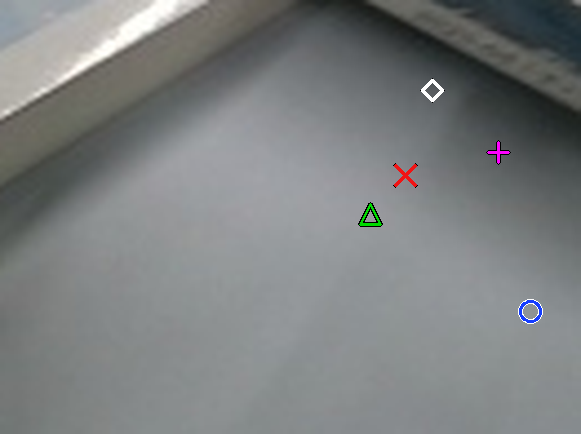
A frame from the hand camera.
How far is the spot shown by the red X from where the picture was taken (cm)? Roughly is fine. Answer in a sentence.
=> The spot shown by the red X has a depth from the camera of 13cm.
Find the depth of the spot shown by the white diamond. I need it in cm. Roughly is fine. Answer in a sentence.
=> From where the picture was taken, the spot shown by the white diamond is about 14cm away.
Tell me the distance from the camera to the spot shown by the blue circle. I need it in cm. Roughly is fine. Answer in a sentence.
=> Measured from the camera, the spot shown by the blue circle is 13cm away.
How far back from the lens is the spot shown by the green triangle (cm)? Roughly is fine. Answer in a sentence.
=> The spot shown by the green triangle is at a depth of 13cm.
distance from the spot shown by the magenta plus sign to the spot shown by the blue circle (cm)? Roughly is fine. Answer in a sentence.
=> In the real scene, the spot shown by the magenta plus sign and the spot shown by the blue circle are separated by 2cm, point to point.
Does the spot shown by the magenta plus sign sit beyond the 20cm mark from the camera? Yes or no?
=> No.
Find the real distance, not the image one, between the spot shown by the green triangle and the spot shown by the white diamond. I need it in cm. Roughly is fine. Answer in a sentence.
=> The spot shown by the green triangle and the spot shown by the white diamond are 2cm apart.
